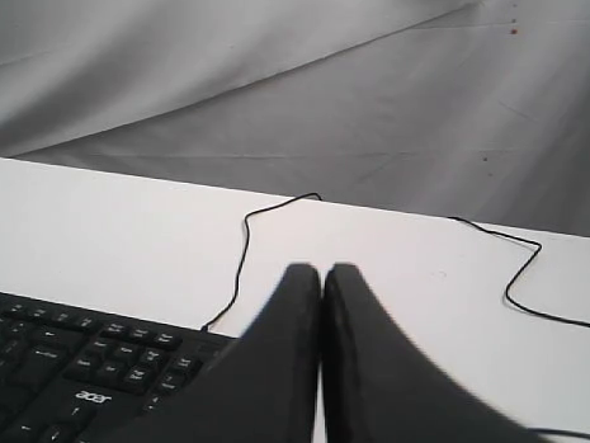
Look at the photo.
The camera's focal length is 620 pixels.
> How far into the scene is pixel (453,166), counting from the camera? [centimeters] A rough figure will do. Answer in JSON.
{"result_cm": 125}
> In terms of distance from the camera, does pixel (453,290) exceed pixel (28,175)? Answer in JSON.
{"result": false}
> Please estimate how far pixel (453,166) lies from pixel (551,236). [centimeters] A rough figure will do. Answer in JSON.
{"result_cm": 60}
> Estimate, in the real 3D scene, the distance from pixel (372,281) to pixel (28,175). [centimeters] A rough figure will do. Answer in JSON.
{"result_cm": 45}
> Can you tell if pixel (551,236) is closer to the camera than pixel (372,281)? Answer in JSON.
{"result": false}
> Given pixel (292,131) and pixel (225,310), return the one closer to the camera. Answer in JSON.
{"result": "pixel (225,310)"}
